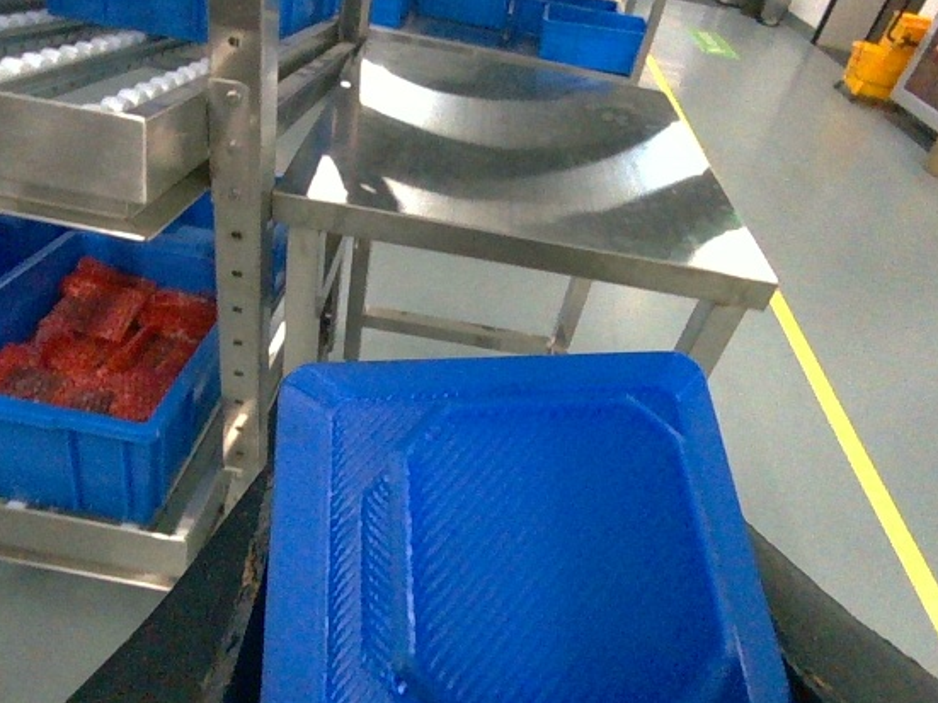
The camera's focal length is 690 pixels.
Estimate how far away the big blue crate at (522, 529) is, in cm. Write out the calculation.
Real span ≈ 4.4 cm
Endpoints: (273, 529), (744, 529)
Span in the image = 744 − 273 = 471 px
Depth = focal length × real span ÷ span in the image = 690 × 4.4 ÷ 471 = 6.4 cm
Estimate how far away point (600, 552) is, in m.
0.063
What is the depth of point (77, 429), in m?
0.792
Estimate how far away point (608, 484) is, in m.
0.065
